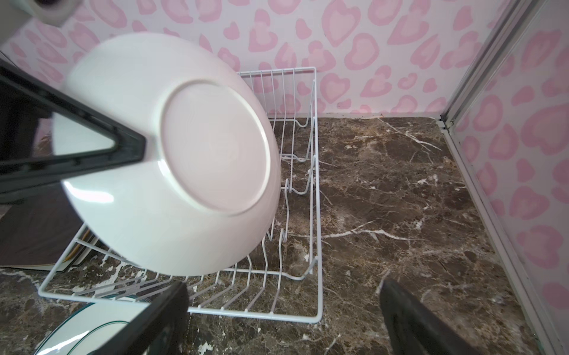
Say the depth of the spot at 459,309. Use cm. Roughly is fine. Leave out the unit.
28
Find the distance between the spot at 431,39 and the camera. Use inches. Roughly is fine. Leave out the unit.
16
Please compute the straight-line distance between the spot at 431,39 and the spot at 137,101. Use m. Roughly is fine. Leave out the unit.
0.53
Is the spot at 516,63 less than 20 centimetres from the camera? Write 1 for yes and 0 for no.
0
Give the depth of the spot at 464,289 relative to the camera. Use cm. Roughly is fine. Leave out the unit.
29
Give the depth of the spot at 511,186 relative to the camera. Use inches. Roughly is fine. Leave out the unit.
15
